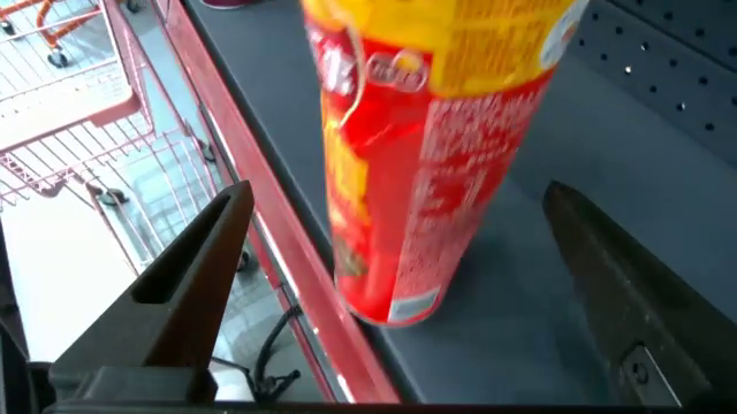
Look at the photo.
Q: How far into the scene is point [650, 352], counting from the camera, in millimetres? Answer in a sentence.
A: Seen from the camera, point [650, 352] lies at a depth of 75mm.
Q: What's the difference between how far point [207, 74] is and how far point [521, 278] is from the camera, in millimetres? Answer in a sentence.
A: From the viewpoint, point [207, 74] is farther than point [521, 278] by approximately 126mm.
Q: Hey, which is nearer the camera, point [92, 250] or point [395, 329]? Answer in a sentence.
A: Comparing how far point [92, 250] and point [395, 329] are from the camera, the nearer is point [395, 329].
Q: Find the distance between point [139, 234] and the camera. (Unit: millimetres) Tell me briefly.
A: Point [139, 234] has a depth from the camera of 1253mm.
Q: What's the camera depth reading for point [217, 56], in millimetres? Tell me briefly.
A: The picture puts point [217, 56] at a depth of 351mm.
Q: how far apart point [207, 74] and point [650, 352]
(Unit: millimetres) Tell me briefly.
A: A string stretched from point [207, 74] to point [650, 352] would measure 371mm.
